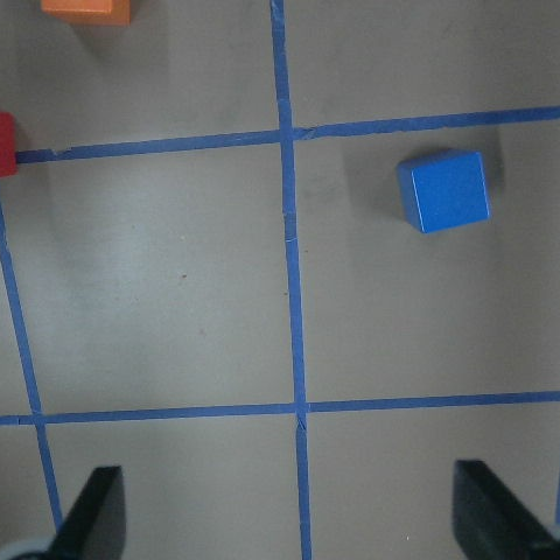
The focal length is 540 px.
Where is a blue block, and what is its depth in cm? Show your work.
Position in the image: (443, 186)
Edge pixels: (437, 154), (451, 227)
Size in the image = √((451 − 437)² + (227 − 154)²) = 74 px
Actual size ≈ 5.4 cm
Distance = focal length × actual size ÷ size in the image = 540 × 5.4 ÷ 74 = 39.4 cm
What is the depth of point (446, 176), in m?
0.38
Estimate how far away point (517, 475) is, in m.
0.50
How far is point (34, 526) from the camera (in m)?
0.54
